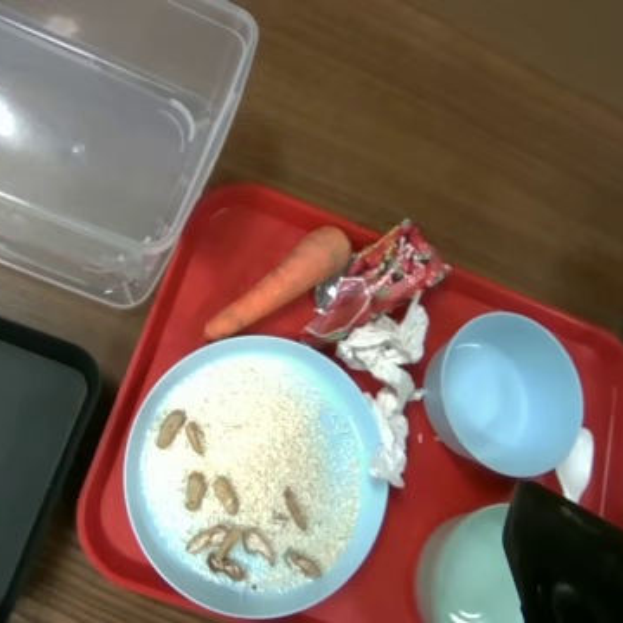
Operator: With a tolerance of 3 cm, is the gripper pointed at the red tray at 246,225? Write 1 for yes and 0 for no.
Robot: 0
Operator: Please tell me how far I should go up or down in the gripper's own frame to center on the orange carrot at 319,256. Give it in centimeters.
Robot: Go 7.3 cm down.
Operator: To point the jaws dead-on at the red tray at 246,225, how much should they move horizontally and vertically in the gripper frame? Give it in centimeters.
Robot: It's 0.6 cm right and 6.2 cm down in the gripper's frame.
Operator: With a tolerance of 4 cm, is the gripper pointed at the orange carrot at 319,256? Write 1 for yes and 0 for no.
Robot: 0
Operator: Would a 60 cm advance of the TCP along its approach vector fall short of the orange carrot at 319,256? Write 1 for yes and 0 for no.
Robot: 0
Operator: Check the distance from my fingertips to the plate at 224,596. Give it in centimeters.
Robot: 30.9 cm, roughly.
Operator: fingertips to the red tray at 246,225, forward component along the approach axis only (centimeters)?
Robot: 35.9 cm in the pointing direction.
